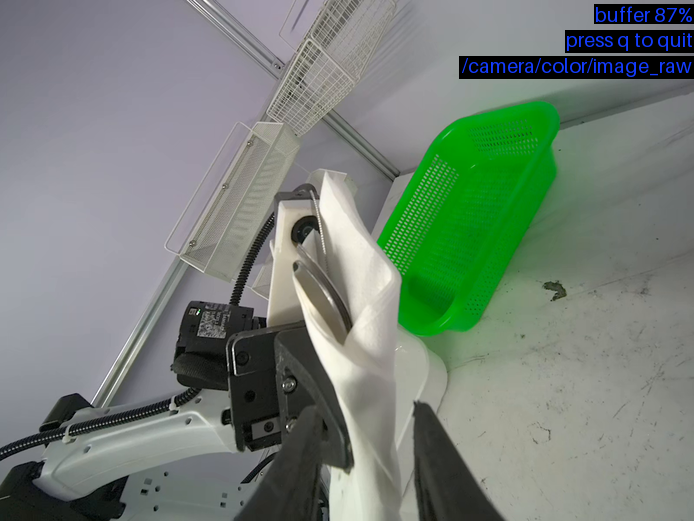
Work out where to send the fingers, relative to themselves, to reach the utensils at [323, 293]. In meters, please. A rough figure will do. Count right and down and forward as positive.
(-0.01, -0.02, 0.04)
